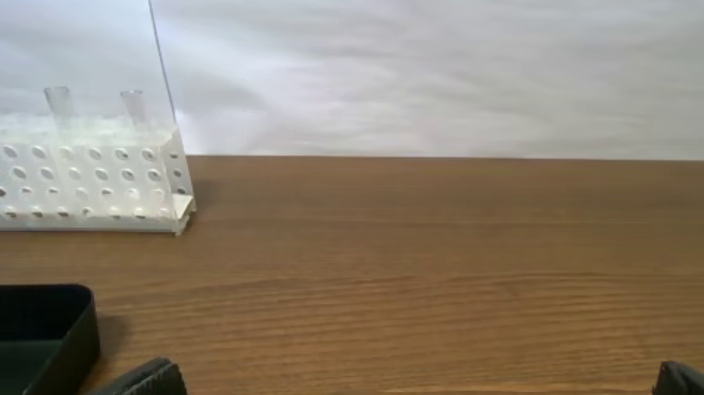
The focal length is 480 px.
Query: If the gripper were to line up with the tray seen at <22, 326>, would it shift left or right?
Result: left
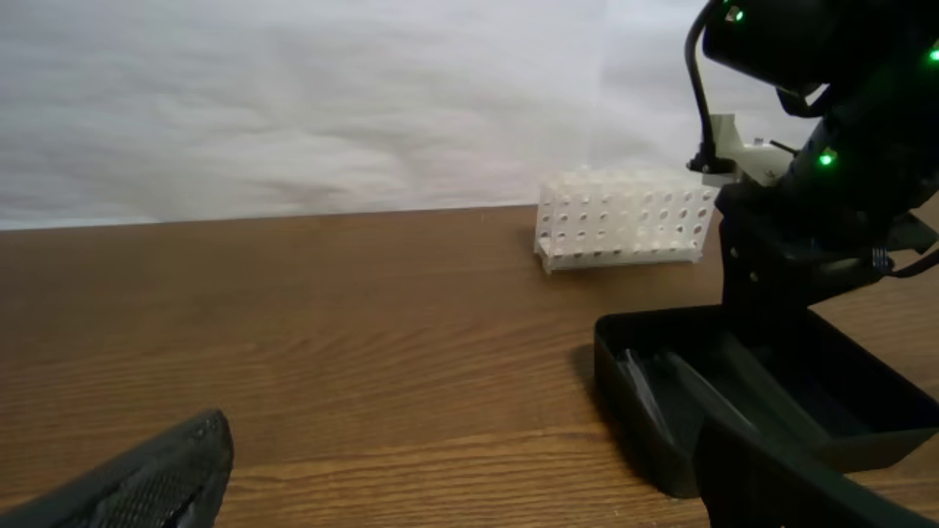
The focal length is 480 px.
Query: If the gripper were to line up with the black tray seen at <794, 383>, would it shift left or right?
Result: right
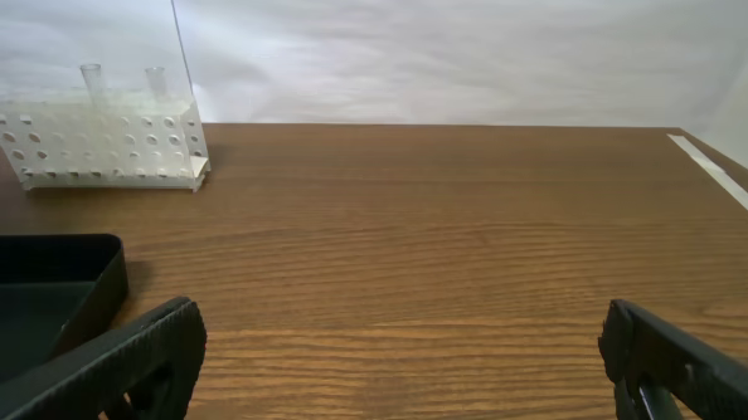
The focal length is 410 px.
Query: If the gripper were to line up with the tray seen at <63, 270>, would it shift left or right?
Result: left
